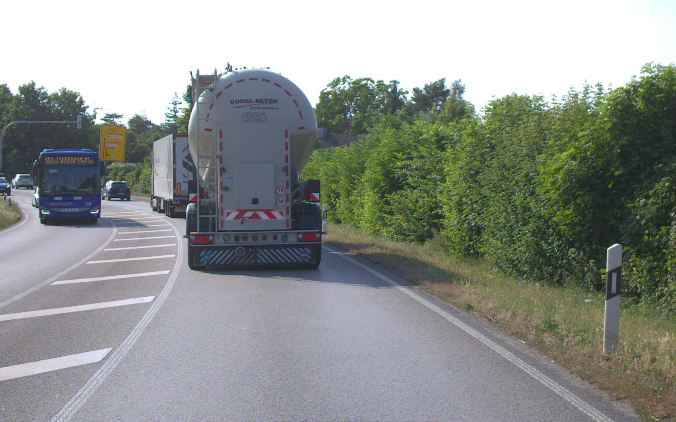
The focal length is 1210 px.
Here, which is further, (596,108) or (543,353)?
(596,108)

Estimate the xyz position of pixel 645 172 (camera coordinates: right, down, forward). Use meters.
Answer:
(4.40, -0.48, 17.13)

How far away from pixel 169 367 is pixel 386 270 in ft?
40.3

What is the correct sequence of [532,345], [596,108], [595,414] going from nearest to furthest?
[595,414] → [532,345] → [596,108]

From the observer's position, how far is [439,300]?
16664mm

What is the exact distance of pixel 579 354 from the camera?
1083 centimetres

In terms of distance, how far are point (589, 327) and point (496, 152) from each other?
13154mm

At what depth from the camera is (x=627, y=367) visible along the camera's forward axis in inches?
393

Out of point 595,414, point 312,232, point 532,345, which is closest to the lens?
point 595,414

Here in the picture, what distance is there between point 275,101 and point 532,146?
486 cm

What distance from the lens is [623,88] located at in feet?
60.5

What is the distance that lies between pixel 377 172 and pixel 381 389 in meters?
32.5

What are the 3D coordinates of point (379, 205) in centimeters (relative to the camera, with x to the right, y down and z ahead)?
(139, -3, 3867)

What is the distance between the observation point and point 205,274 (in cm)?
2146

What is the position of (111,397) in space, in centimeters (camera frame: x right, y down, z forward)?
(-165, 140, 890)

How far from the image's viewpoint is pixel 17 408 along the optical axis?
833 centimetres

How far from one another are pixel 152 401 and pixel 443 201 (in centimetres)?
2319

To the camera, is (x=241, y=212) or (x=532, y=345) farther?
(x=241, y=212)

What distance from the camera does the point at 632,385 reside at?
9.07m

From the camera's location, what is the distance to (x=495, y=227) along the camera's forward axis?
916 inches

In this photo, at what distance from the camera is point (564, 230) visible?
19340 millimetres

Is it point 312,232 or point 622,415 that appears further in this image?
point 312,232

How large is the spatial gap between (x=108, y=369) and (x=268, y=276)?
10.5 m
